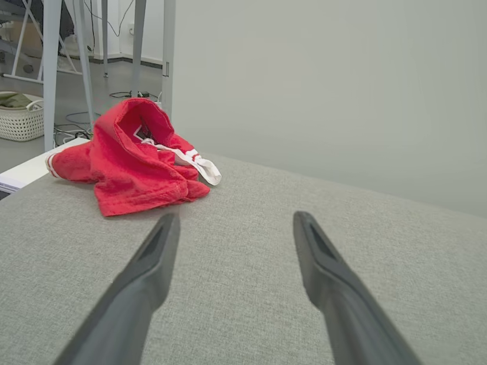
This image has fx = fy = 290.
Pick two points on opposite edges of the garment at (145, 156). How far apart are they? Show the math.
Real span ≈ 13.0 cm
Edge pixels: (98, 202), (173, 131)
Span in the image = √((173 − 98)² + (202 − 131)²) = 103 px
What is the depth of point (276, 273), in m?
0.28
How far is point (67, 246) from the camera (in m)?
0.28
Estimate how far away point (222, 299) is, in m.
0.25
